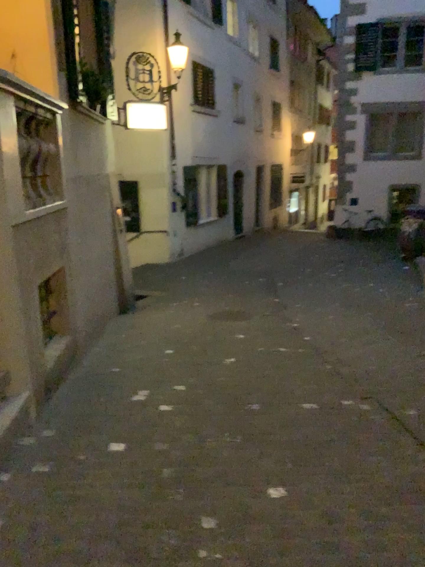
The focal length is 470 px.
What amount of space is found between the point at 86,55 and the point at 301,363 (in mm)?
3688

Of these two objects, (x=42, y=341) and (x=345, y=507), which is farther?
(x=42, y=341)

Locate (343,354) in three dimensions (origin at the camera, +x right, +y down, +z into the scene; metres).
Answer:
(1.36, 0.79, 4.88)

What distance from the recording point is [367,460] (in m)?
2.78

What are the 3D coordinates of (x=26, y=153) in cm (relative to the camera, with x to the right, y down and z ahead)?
(-123, -82, 313)

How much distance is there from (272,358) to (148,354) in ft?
4.13

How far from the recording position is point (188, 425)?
3.23m

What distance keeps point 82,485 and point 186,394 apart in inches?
55.2

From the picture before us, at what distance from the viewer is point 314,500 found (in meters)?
2.38

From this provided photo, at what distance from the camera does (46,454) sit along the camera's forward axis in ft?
9.17

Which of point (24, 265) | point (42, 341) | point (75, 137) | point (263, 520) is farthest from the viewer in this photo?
point (75, 137)

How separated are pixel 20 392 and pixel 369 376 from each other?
2932mm

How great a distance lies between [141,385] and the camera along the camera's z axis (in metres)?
3.99

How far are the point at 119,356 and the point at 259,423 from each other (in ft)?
6.40

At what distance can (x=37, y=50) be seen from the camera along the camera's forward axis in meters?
4.12

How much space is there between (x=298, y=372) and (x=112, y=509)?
2451 millimetres

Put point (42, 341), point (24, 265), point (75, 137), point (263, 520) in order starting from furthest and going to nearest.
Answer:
point (75, 137) > point (42, 341) > point (24, 265) > point (263, 520)

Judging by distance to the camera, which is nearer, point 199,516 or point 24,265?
point 199,516

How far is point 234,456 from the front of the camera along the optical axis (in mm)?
2811

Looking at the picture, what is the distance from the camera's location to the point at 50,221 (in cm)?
386

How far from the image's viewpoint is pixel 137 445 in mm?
2930

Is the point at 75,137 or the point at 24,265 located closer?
the point at 24,265

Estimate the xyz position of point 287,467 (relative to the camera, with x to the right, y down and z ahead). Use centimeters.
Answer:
(43, 108, 269)
